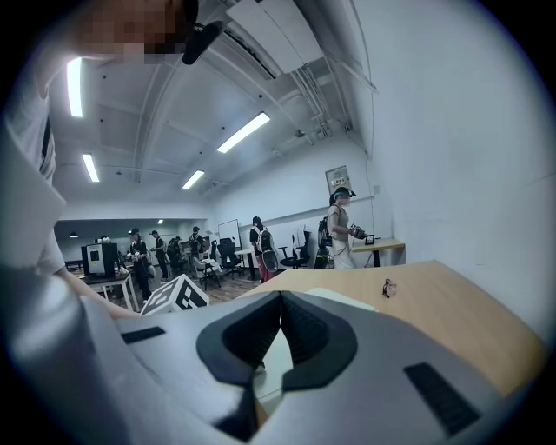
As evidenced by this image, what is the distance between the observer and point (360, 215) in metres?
2.468

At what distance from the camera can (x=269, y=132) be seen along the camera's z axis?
2728 millimetres

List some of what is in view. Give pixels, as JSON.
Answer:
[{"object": "folder", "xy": [338, 299]}]

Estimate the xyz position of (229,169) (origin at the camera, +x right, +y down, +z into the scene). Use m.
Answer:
(-1.645, -1.795, 3.929)

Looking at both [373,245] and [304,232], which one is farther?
[304,232]

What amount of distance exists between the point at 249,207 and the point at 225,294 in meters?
2.567

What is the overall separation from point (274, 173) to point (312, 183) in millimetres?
1141

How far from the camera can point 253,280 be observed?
124.74 inches

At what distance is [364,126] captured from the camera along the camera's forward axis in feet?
5.300

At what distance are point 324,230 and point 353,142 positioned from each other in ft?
7.003

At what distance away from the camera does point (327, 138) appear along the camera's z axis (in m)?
2.668

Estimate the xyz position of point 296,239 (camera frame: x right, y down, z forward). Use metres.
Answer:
(0.385, 0.362, 3.077)

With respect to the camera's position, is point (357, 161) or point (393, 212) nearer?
point (393, 212)

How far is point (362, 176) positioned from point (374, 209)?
0.734 metres

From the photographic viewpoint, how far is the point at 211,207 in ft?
17.470

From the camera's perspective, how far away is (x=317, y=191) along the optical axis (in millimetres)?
2910

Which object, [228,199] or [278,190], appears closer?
[278,190]

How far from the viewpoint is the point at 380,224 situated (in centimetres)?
224.9
